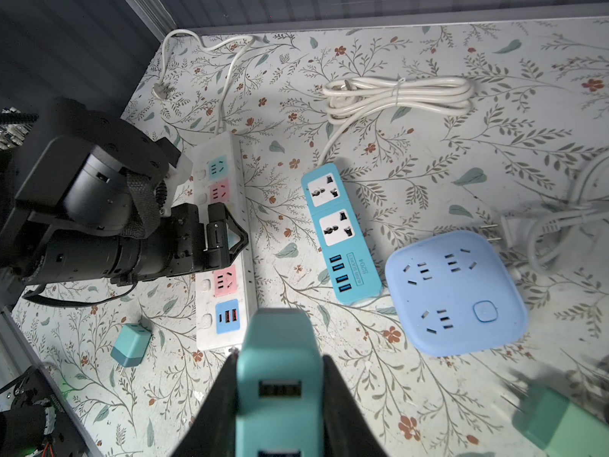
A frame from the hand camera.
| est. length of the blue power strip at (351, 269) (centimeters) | 15.7 |
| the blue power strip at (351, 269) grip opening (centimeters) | 4.8 |
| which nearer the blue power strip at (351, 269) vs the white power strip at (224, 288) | blue power strip |
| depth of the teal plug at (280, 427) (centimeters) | 7.3 |
